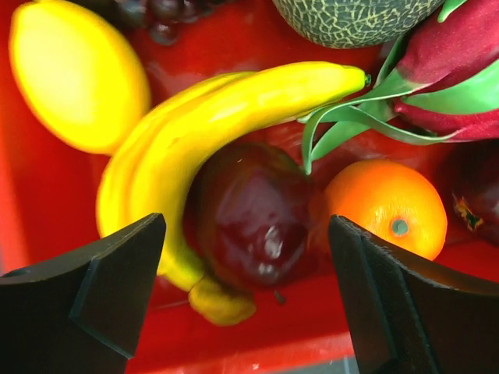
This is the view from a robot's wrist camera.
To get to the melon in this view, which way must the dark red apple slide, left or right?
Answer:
Right.
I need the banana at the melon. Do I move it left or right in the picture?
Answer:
Right.
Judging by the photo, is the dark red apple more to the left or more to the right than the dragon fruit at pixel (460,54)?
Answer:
Left.
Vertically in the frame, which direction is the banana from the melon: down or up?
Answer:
Down.
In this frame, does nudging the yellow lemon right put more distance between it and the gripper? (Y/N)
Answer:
N.
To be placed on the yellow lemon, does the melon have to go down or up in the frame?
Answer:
Down.
